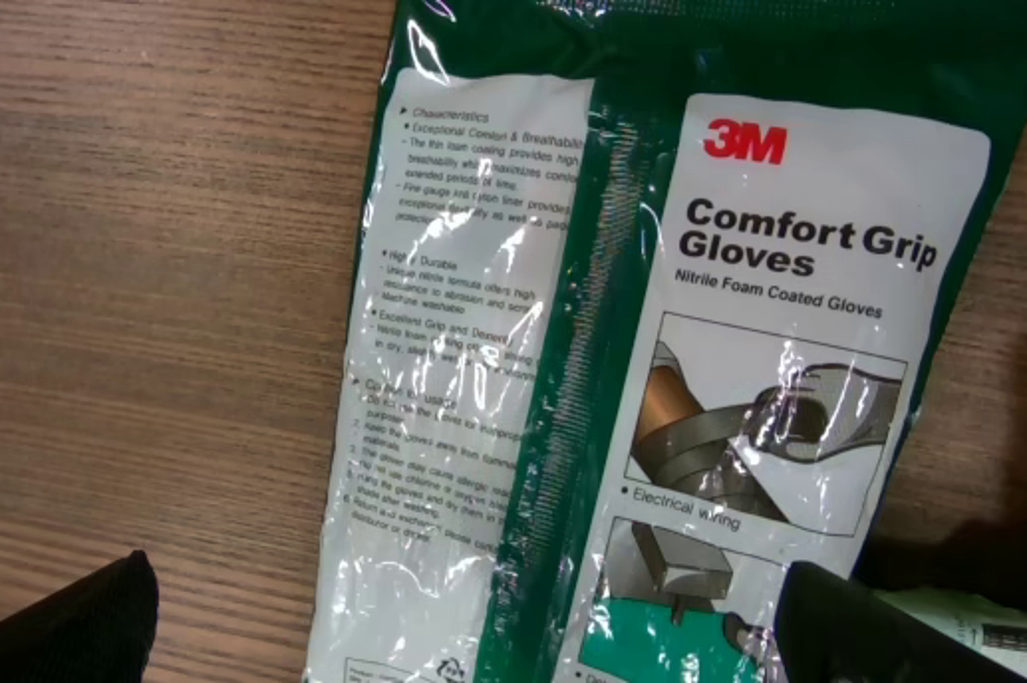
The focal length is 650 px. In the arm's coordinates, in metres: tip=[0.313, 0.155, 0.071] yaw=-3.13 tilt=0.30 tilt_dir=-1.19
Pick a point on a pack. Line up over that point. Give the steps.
Pack: pixel (473, 358)
Going straight down, the gripper lands at: (496, 460)
Offset right in the image ≈ -0.006 m
Offset up in the image ≈ 0.025 m
Image right, in the arm's axes = (cos(yaw), sin(yaw)) = (cos(-3.13), sin(-3.13)) = (-1.000, -0.012)
Image up, in the arm's axes = (-sin(yaw), cos(yaw)) = (0.012, -1.000)
Move = offset right · image right + offset up · image up = -0.006 · (-1.000, -0.012) + 0.025 · (0.012, -1.000) = (0.006, -0.025) m
Goal = tip + move = (0.313, 0.155) + (0.006, -0.025) = (0.319, 0.130) m
Length of the move = √(0.006² + (-0.025)²) = 0.026 m
Already lined up (within 0.02 m)? 0.026 ≥ 0.02, so no
